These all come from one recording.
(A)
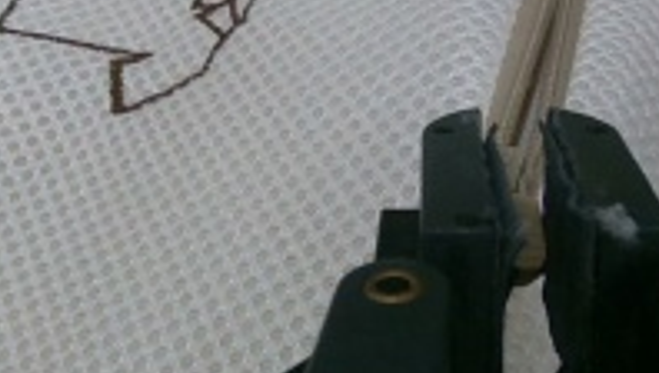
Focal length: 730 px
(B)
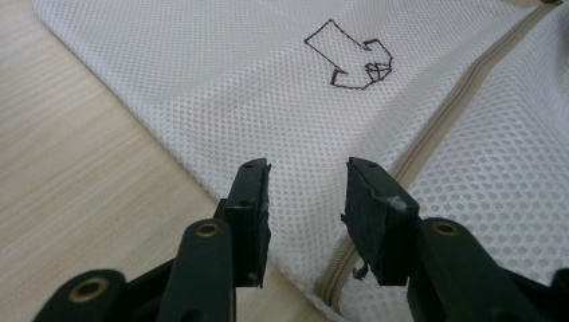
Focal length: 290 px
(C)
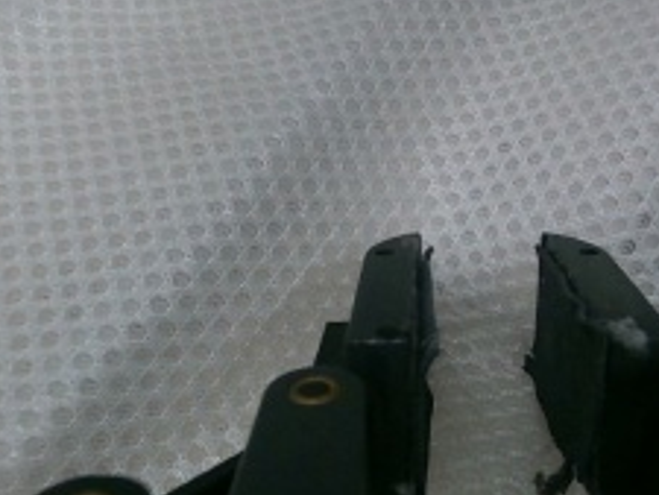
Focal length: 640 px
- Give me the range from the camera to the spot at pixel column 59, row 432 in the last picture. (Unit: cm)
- Roughly 12.6 centimetres.
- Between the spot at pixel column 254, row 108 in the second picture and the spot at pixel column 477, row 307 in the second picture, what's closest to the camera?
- The spot at pixel column 477, row 307 in the second picture.
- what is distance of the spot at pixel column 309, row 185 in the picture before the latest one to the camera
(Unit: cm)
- Roughly 16.3 centimetres.
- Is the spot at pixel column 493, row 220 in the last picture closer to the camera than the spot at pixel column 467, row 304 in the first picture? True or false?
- False.
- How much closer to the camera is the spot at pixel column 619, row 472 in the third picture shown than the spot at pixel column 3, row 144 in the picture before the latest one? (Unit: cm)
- 10.2 centimetres.
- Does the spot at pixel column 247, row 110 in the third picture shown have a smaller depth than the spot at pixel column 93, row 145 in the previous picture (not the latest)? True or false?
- True.
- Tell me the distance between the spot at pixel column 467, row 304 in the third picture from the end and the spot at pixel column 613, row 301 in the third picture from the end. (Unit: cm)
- Roughly 1.6 centimetres.
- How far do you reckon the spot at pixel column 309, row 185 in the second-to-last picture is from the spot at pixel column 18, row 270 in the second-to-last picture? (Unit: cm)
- Roughly 14.7 centimetres.
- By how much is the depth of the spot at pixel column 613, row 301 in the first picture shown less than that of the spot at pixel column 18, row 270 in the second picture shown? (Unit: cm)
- 6.2 centimetres.
